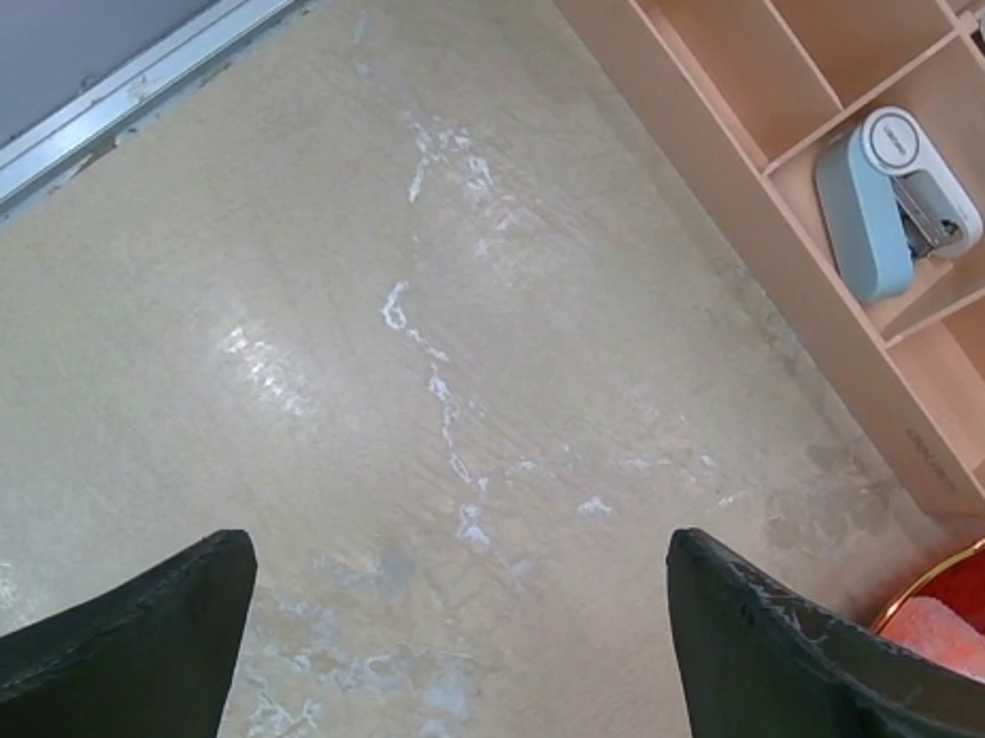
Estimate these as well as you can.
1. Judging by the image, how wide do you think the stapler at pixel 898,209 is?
4.8 centimeters
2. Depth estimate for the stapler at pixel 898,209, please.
31.1 centimeters
